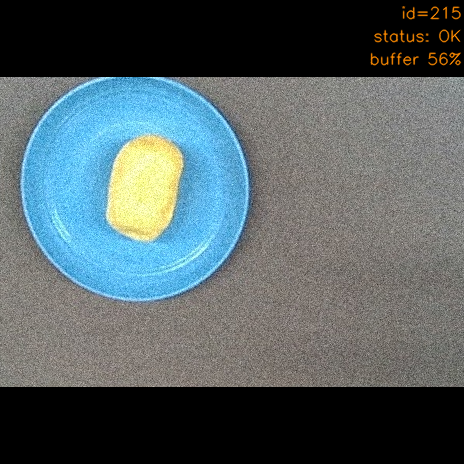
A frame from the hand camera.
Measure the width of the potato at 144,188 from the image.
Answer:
around 57 millimetres
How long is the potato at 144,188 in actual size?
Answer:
around 89 millimetres
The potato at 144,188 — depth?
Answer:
around 499 millimetres
